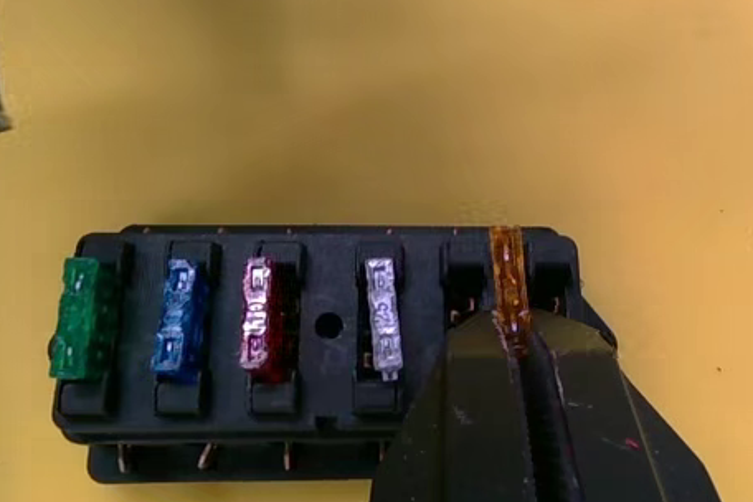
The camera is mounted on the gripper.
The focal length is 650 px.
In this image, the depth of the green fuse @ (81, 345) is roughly 0.097 meters.
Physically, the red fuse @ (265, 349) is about 0.020 meters in length.
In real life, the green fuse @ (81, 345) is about 0.019 meters long.
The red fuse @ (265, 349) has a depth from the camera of 0.099 meters.
